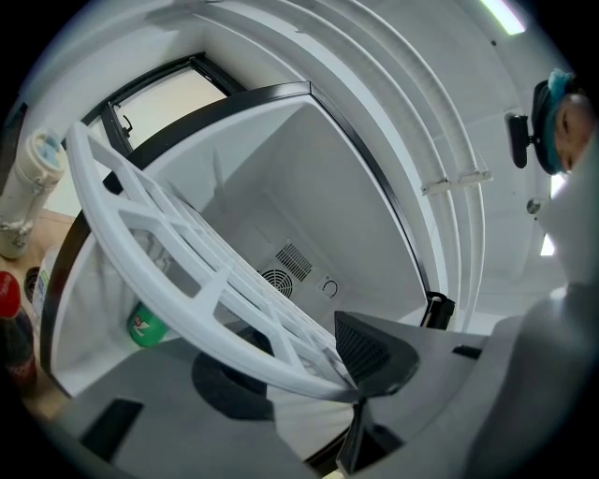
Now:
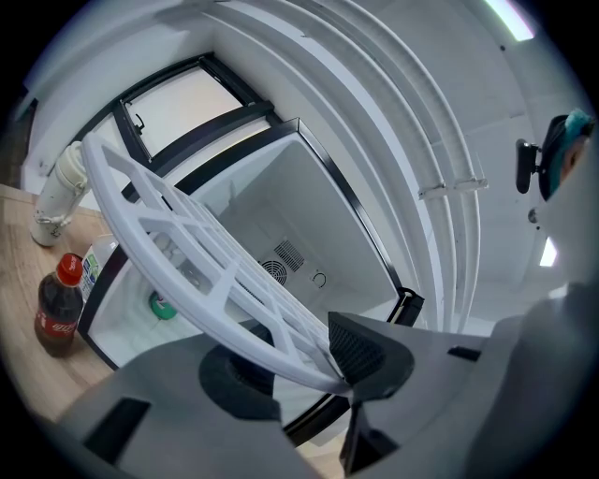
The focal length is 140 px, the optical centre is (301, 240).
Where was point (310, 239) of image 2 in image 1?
[318, 241]
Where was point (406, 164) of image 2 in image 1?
[408, 159]
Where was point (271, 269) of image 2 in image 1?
[274, 281]
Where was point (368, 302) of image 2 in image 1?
[392, 313]
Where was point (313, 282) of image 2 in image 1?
[323, 291]
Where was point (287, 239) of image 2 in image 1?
[291, 243]
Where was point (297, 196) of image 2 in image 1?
[305, 185]
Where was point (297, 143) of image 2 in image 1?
[309, 107]
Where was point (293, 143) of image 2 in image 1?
[303, 107]
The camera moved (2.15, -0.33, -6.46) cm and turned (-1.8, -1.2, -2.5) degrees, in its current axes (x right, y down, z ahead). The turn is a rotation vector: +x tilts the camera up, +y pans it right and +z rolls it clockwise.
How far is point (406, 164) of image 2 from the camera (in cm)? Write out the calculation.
In image 1: (408, 159)
Lens distortion: too large to triangulate
Estimated depth ~ 69.3 cm
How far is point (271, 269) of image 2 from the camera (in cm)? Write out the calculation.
In image 1: (274, 281)
Lens distortion: small
With the camera's turn undone = (274, 281) rotated by (1.8, 1.2, 2.5) degrees = (276, 275)
Shift in y = 275 - 269 = 6 px, too small to triangulate
Estimated depth ~ 35.1 cm
